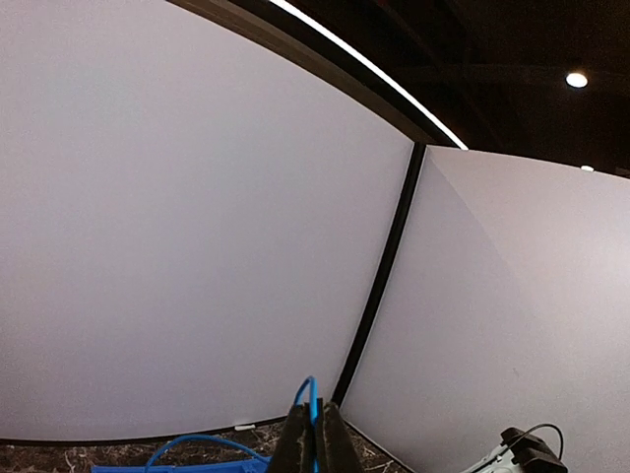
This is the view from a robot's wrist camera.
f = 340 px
So which is further, the spot at pixel (363, 122) or the spot at pixel (129, 294)?
spot at pixel (363, 122)
what is distance of the spot at pixel (417, 151) to the camera
Report lengths in metres. Number only.
1.023
If you stretched a string from the spot at pixel (213, 402) straight to the spot at pixel (129, 220), how long would it be? Report lengths in metres. Number only.
0.516
Depth to the spot at pixel (129, 220), please. Report lengths in metres. Number only.
0.571
Is the spot at pixel (580, 338) farther from the camera than the spot at pixel (213, 402), or is it the other way around?
spot at pixel (213, 402)
